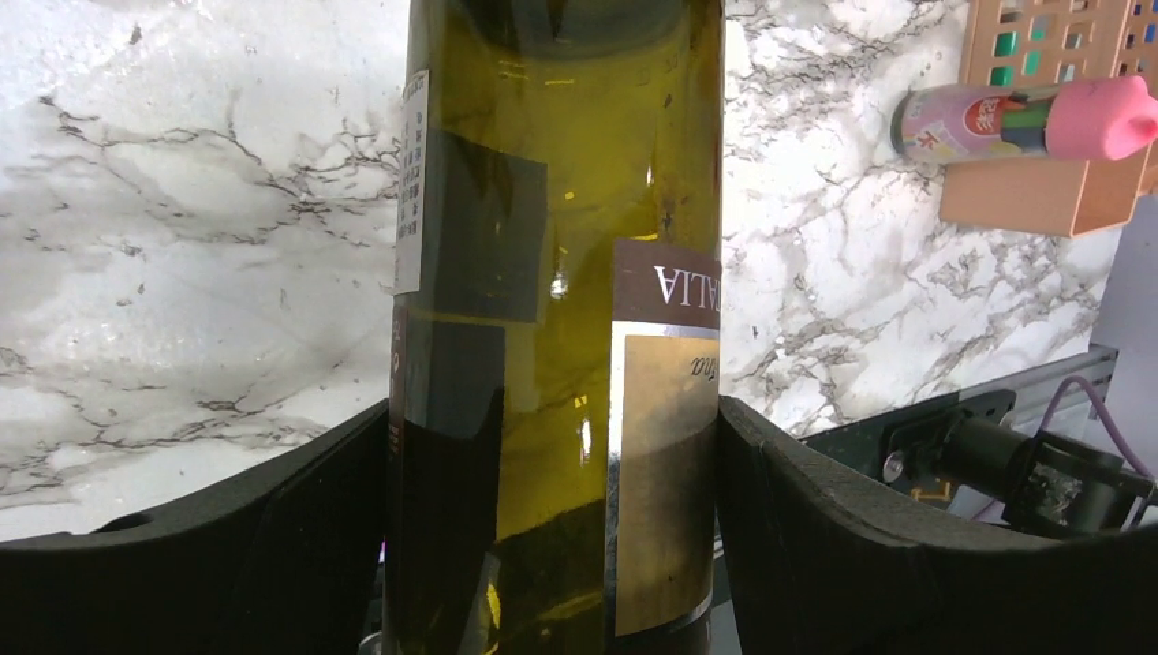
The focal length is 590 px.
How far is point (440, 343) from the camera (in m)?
0.107
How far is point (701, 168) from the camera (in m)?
0.120
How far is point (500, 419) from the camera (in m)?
0.104
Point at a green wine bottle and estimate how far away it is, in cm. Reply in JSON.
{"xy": [556, 337], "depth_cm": 10.5}
